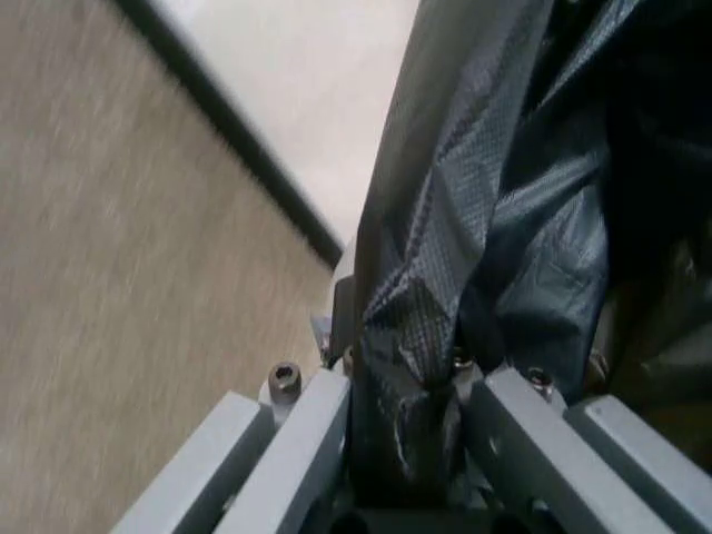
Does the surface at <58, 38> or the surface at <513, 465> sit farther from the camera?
surface at <58, 38>
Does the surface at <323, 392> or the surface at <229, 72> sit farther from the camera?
surface at <229, 72>
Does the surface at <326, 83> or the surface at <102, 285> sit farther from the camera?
surface at <326, 83>
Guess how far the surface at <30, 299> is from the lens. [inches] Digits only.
12.2
